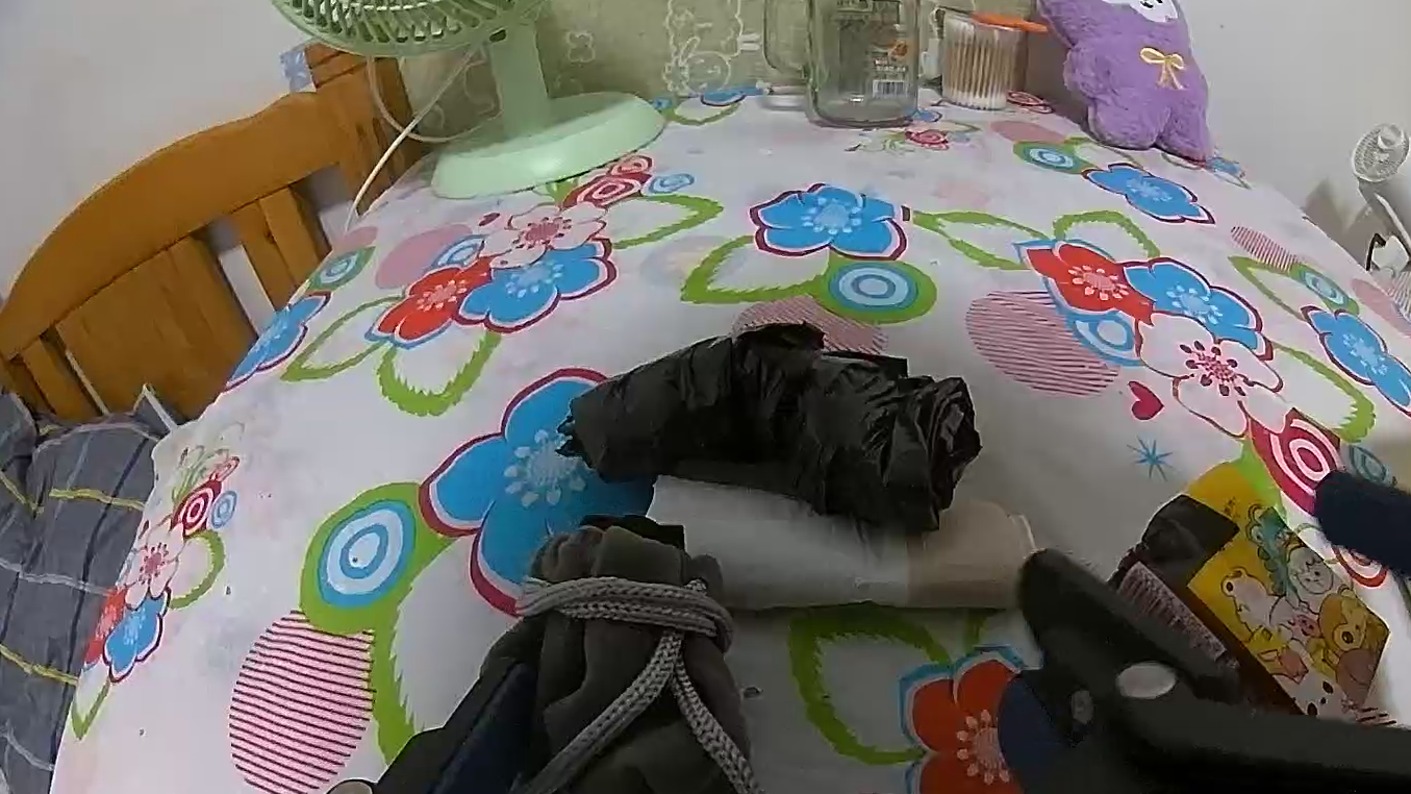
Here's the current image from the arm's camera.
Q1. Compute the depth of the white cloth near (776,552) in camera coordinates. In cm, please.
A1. That's 14.3 cm.

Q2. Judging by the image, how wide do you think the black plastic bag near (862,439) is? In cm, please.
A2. About 3.9 cm.

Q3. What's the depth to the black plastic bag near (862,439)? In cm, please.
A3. 13.6 cm, roughly.

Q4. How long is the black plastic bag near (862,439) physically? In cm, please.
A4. Maybe 9.2 cm.

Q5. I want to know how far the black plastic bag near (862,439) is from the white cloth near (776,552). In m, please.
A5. Straight line: 0.032 m.

